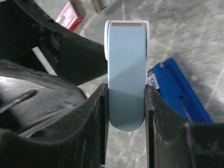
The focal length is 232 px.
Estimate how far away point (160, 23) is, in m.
0.29
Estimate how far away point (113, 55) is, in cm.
13.3
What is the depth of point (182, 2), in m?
0.27
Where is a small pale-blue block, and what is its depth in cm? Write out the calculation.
Location: (126, 72)
Edge pixels: (127, 21), (127, 131)
Span in pixels = 131 - 21 = 110 px
Real span: about 6.7 cm
Depth = focal length * real span / span in pixels = 232 * 6.7 / 110 = 14.1 cm
